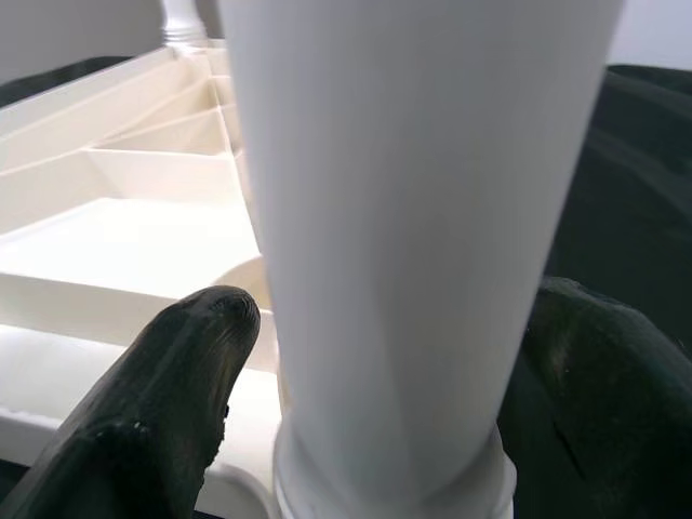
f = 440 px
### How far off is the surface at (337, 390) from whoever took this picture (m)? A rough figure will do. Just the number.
0.06

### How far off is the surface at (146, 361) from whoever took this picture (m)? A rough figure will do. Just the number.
0.07

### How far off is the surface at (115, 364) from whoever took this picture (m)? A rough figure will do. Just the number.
0.07

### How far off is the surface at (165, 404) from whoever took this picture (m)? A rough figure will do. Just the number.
0.06

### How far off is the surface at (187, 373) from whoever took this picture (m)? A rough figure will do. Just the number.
0.07

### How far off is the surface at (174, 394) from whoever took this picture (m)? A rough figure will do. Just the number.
0.06

